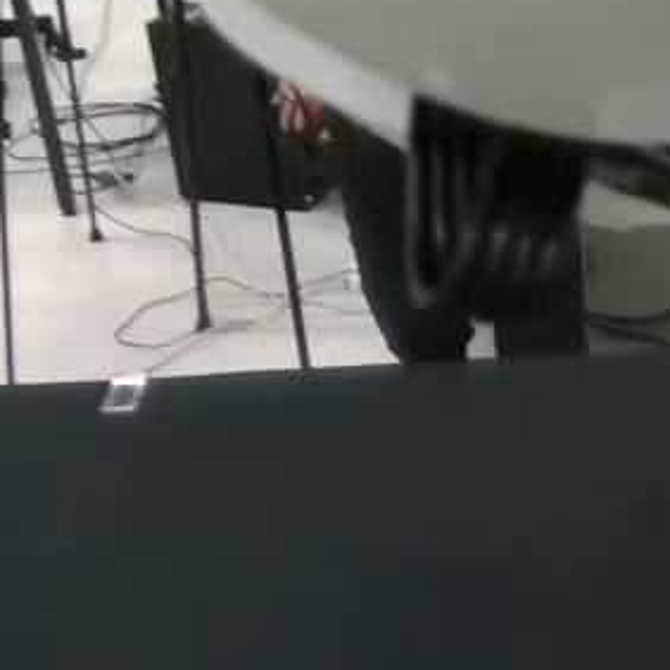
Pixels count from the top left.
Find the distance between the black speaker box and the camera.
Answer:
288.1 centimetres
